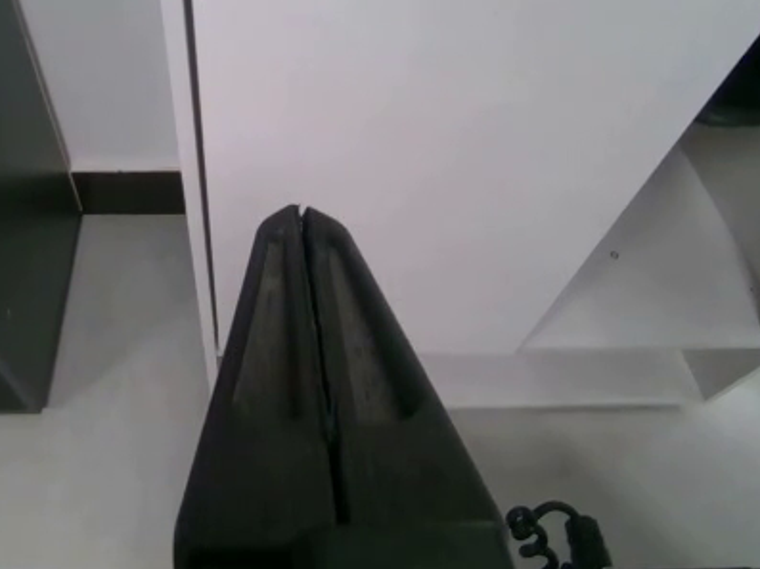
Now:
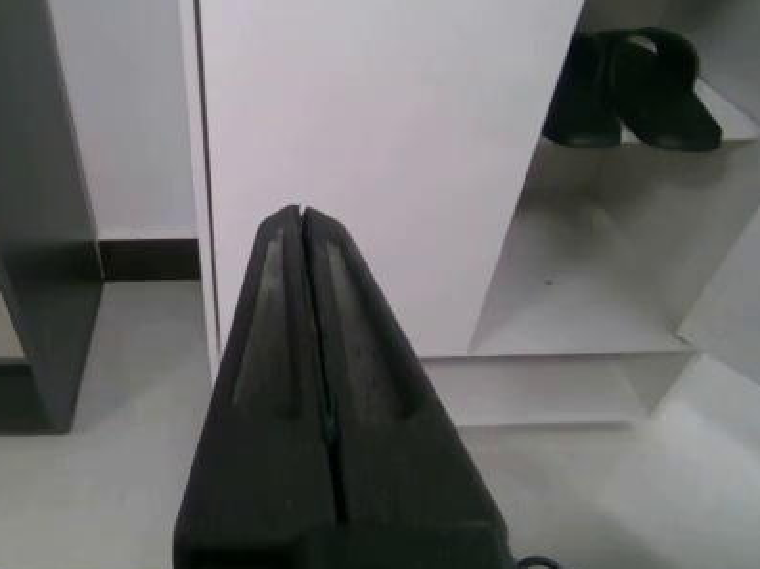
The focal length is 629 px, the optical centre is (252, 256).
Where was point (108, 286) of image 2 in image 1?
[87, 220]
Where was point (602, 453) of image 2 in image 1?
[645, 438]
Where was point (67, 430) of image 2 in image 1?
[43, 405]
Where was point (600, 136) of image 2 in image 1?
[750, 112]
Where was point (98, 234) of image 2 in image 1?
[71, 165]
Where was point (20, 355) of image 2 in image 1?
out of view
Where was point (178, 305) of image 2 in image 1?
[170, 246]
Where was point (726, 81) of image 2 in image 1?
out of view
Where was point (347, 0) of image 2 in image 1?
out of view
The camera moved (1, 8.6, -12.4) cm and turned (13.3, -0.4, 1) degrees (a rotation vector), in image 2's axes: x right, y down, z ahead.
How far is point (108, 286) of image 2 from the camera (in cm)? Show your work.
Same point in image 1: (87, 220)
Lens distortion: small
Corrected for the turn = (87, 220) rotated by (-13.3, 0.4, -1) degrees = (90, 370)
Disparity in y = 370 - 286 = 84 px
Pixels from centre = 370 - 256 = 114 px
Depth = (focal length · move down - pixels from centre · move ahead) / disparity = (629 · 8.6 - 114 · (-12.4)) / 84 = (5409.4 - (-1413.6)) / 84 = 6823 / 84 = 81.2 cm
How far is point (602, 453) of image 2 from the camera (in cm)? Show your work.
Same point in image 1: (645, 438)
Lens distortion: small
Corrected for the turn = (645, 438) rotated by (-13.3, 0.4, -1) degrees = (696, 604)
Disparity in y = 604 - 453 = 151 px
Pixels from centre = 604 - 256 = 348 px
Depth = (focal length · move down - pixels from centre · move ahead) / disparity = (629 · 8.6 - 348 · (-12.4)) / 151 = (5409.4 - (-4315.2)) / 151 = 9724.6 / 151 = 64.4 cm
